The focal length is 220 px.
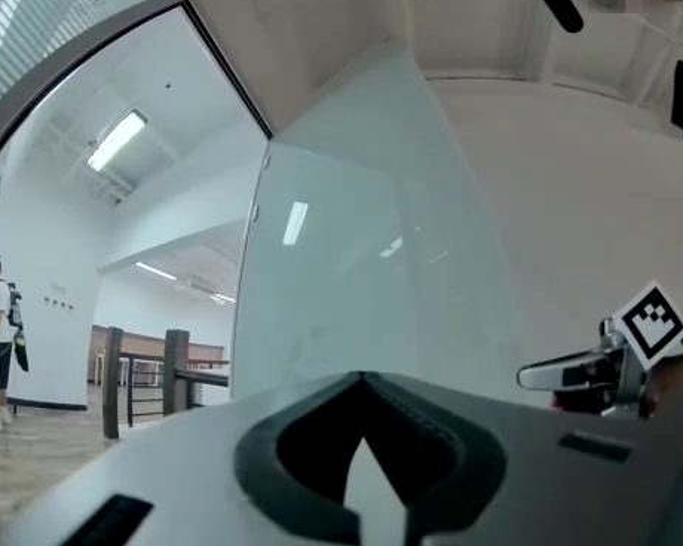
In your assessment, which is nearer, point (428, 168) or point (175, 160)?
point (428, 168)

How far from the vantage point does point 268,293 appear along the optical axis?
0.781 metres

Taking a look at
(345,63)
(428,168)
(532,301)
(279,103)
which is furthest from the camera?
(345,63)

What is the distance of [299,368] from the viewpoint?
635mm

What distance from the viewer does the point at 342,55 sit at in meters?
1.691

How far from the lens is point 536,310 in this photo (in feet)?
2.471

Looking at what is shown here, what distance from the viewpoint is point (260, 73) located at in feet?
3.294

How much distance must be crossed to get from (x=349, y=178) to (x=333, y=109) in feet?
1.527

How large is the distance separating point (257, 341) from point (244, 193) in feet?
5.183

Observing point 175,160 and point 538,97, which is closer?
point 538,97

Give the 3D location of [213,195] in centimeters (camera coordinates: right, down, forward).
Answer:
(-129.9, -76.3, 203.3)

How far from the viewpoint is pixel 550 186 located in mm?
891

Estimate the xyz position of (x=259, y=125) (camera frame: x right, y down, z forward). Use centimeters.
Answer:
(-49.2, -84.2, 111.3)

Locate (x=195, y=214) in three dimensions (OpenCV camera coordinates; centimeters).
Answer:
(-147.8, -57.0, 202.2)

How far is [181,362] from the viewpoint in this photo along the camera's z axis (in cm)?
152.8

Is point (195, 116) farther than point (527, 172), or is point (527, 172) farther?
point (195, 116)

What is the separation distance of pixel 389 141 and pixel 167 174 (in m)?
3.418

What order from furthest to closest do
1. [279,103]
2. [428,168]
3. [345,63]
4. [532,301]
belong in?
[345,63], [279,103], [532,301], [428,168]

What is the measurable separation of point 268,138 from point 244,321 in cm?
107.0

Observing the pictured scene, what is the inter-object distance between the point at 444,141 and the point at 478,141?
3.356 feet

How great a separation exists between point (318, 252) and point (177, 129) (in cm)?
312.3

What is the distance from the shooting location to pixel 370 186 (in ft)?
2.092

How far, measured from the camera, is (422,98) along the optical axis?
0.557 m
